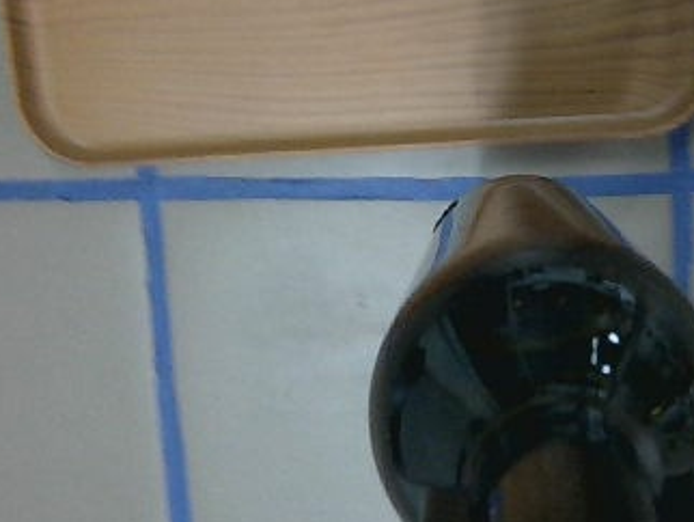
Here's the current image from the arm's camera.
Input: For this image, determine the depth of the spot at pixel <621, 210>.
Output: around 17.4 in
Input: So how far away from us is the spot at pixel <544, 287> in this picture?
Output: around 7.6 in
Input: is the spot at pixel <389, 102> further away than 40 in from cam
Output: no
Input: The spot at pixel <501, 143> — depth?
Output: around 17.4 in
Input: the depth at the spot at pixel <227, 324>?
Output: around 19.2 in
Input: For this image, determine the depth of the spot at pixel <505, 339>.
Output: around 7.4 in
